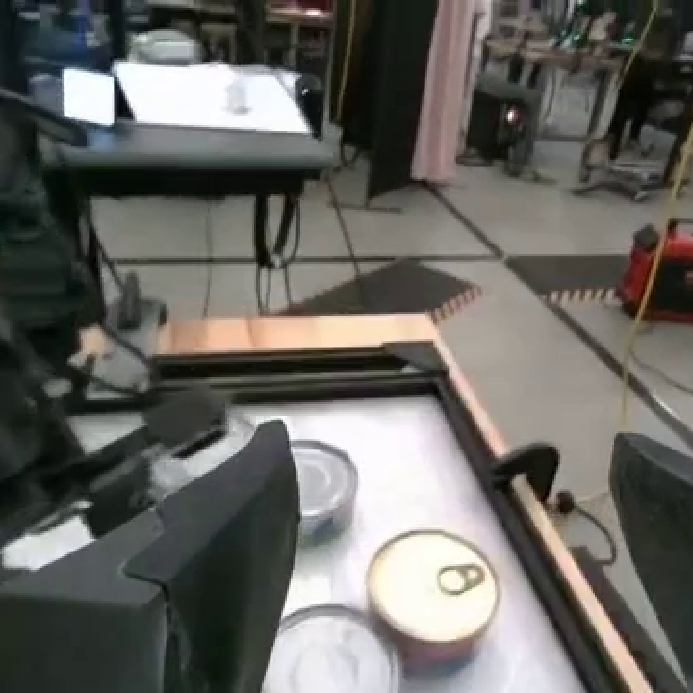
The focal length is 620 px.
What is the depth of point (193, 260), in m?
2.74
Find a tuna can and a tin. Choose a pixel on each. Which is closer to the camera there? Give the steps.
Tuna can: pixel (436, 593), depth ~ 39.4 cm
Tin: pixel (328, 478), depth ~ 48.6 cm
Compare the depths: 39.4 < 48.6
Answer: tuna can
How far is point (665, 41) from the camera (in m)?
3.97
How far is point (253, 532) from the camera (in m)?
0.08
